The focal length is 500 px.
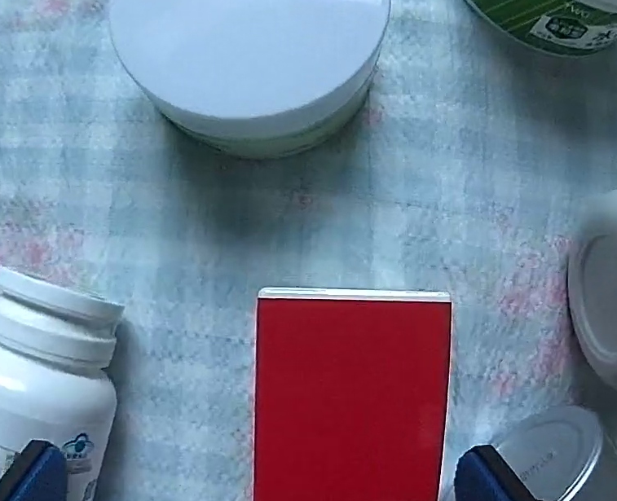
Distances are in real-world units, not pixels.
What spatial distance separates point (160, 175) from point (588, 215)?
12.2 cm

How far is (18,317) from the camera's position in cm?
10.8

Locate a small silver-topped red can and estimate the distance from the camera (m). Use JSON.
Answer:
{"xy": [581, 465], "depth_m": 0.094}

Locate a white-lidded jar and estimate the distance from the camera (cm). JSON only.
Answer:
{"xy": [251, 17], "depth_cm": 10.6}

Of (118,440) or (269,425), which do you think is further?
(118,440)

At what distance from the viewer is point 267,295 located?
0.100 metres

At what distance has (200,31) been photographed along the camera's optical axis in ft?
0.347

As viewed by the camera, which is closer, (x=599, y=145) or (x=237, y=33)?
(x=237, y=33)

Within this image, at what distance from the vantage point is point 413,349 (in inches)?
3.79

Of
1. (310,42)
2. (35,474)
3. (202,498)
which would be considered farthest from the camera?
(202,498)

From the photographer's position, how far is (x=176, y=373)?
0.453 feet

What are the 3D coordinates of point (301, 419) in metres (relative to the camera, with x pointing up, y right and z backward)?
(-0.033, -0.001, -0.096)

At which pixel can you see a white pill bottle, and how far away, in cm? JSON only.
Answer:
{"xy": [27, 400], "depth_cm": 10.2}

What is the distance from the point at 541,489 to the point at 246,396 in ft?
0.273

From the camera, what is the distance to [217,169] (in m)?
0.143

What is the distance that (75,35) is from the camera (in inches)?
5.77

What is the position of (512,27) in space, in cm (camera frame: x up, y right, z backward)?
(7.2, 6.5, -13.9)

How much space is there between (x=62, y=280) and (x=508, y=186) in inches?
5.40

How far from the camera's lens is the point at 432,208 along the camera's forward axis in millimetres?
139

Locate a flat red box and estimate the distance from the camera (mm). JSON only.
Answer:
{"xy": [349, 490], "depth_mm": 94}

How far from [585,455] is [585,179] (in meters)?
0.084
